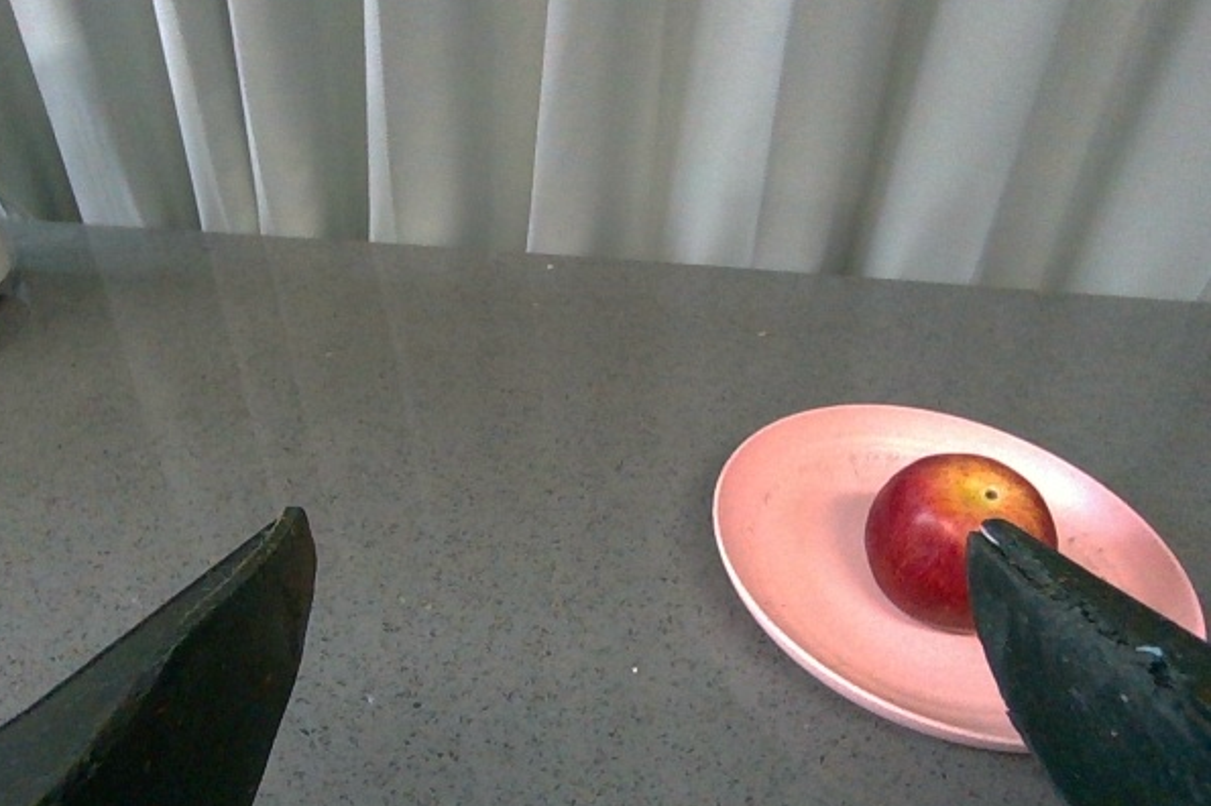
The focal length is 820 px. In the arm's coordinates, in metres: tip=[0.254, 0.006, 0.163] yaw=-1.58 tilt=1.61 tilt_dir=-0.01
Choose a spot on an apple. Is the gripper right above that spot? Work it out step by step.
Apple: pixel (937, 524)
Where the gripper would land: below the picture
Error right in the picture: about 0.165 m
Error up in the picture: about 0.206 m
Picture right, in the arm's axes = (cos(yaw), sin(yaw)) = (cos(-1.58), sin(-1.58)) = (-0.009, -1.000)
Picture up, in the arm's axes = (-sin(yaw), cos(yaw)) = (1.000, -0.009)
Move = error right * picture right + error up * picture up = 0.165 * (-0.009, -1.000) + 0.206 * (1.000, -0.009) = (0.205, -0.167) m
Goal = tip + move = (0.254, 0.006) + (0.205, -0.167) = (0.459, -0.161) m
Length of the move = sqrt(0.205^2 + (-0.167)^2) = 0.264 m
Lined up (within 0.02 m)? 0.264 >= 0.02, so no
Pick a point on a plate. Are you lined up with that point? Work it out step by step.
Plate: pixel (794, 524)
Where the gripper would land: below the picture
Error right in the picture: about 0.127 m
Error up in the picture: about 0.274 m
Picture right, in the arm's axes = (cos(yaw), sin(yaw)) = (cos(-1.58), sin(-1.58)) = (-0.009, -1.000)
Picture up, in the arm's axes = (-sin(yaw), cos(yaw)) = (1.000, -0.009)
Move = error right * picture right + error up * picture up = 0.127 * (-0.009, -1.000) + 0.274 * (1.000, -0.009) = (0.273, -0.129) m
Goal = tip + move = (0.254, 0.006) + (0.273, -0.129) = (0.527, -0.123) m
Length of the move = sqrt(0.273^2 + (-0.129)^2) = 0.302 m
Lined up (within 0.02 m)? 0.302 >= 0.02, so no
